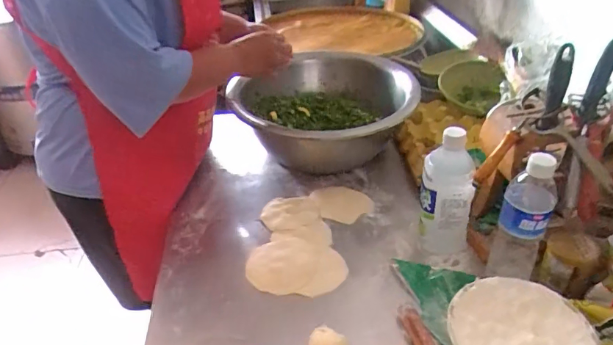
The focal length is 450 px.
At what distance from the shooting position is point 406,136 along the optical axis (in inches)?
40.62

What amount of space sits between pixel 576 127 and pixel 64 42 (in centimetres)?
78.4

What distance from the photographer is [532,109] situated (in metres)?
0.696

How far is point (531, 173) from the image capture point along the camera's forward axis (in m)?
0.601

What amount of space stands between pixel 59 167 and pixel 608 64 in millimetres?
921

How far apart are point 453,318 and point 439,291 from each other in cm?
11.5

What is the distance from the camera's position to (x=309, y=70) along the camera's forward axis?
1.119 meters

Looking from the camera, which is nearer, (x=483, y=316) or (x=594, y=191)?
(x=483, y=316)

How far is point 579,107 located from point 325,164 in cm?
48.2

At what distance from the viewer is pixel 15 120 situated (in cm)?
234.7

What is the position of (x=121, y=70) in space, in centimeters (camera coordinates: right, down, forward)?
(-30.0, -16.6, 73.6)

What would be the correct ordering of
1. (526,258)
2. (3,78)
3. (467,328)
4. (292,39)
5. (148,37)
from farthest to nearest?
1. (3,78)
2. (292,39)
3. (148,37)
4. (526,258)
5. (467,328)

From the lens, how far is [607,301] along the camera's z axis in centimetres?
60.7

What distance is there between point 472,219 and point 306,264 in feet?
1.026

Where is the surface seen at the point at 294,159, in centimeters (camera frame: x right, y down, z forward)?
(-2.6, -2.8, 97.1)

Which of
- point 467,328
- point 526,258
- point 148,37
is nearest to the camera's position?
point 467,328

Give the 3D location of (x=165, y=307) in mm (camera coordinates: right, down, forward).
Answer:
(-219, 211, 707)

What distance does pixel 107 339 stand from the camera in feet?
6.774

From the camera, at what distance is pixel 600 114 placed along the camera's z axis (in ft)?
2.078

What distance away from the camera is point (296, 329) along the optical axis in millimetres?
656

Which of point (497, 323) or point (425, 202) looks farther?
point (425, 202)

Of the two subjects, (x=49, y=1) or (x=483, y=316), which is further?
(x=49, y=1)

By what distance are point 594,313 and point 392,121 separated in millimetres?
454
